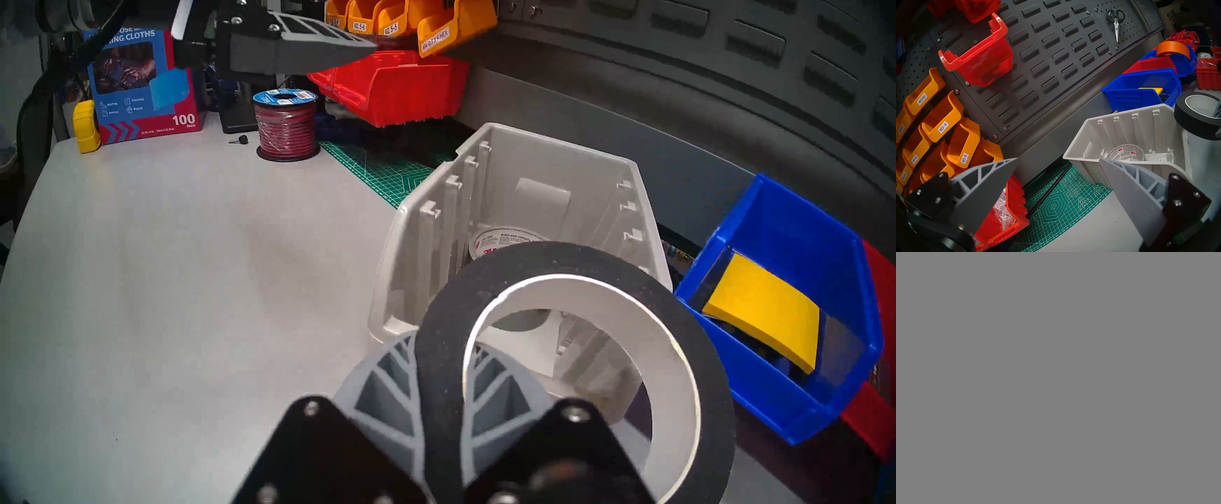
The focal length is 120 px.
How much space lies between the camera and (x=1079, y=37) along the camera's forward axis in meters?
0.350

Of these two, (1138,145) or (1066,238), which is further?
(1138,145)

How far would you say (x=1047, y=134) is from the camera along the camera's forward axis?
0.344m

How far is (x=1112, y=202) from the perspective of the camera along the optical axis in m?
0.253

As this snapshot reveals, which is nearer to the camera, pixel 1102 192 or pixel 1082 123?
pixel 1102 192

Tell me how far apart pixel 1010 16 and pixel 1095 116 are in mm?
373

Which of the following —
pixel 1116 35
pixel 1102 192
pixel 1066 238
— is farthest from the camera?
pixel 1116 35

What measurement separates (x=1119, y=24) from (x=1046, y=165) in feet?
1.837

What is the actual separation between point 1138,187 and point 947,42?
0.447 metres

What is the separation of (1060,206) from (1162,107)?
1.125 ft

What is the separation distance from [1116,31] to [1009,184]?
1.806 feet

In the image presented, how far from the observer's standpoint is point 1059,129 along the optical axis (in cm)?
35.2

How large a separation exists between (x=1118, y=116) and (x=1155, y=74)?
0.158 metres

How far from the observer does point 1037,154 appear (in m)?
0.347

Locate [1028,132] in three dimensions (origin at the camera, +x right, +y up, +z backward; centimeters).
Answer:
(-8.9, -1.7, -36.6)

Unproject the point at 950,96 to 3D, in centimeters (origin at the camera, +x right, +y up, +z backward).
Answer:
(-22.8, 6.3, -22.4)

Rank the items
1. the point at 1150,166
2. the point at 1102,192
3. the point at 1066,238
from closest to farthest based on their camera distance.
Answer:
the point at 1150,166 → the point at 1066,238 → the point at 1102,192

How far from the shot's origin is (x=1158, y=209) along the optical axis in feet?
0.156

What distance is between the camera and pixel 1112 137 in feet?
1.076

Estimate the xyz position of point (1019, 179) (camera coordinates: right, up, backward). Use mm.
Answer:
(-111, -153, -345)

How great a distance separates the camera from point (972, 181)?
0.215 ft

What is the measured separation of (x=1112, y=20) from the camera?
0.349 m
